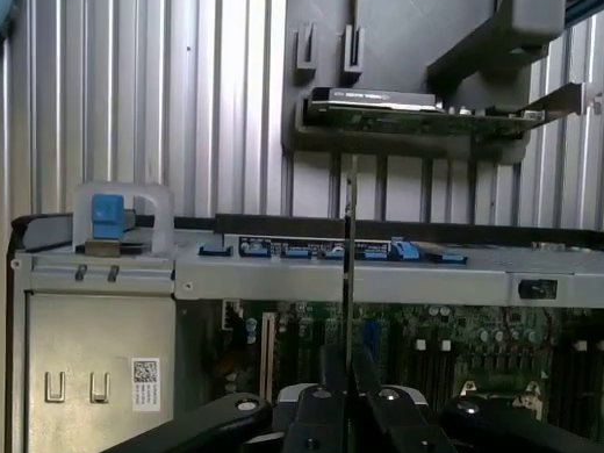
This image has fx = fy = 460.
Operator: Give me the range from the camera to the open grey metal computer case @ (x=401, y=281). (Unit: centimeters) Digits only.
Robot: 21.4
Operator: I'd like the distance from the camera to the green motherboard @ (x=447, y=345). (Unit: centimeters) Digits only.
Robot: 36.7
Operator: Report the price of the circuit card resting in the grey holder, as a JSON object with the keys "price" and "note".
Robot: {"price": null, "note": "The card's price can't be determined from the photo."}
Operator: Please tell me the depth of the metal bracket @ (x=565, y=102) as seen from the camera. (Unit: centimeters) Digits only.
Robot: 27.9
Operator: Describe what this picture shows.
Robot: A black gripper reaches over an open metal computer case with a green circuit board inside, while another circuit card sits in a grey holder on a ribbed silver surface behind it.
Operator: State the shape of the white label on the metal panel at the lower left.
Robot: The white label is rectangular.
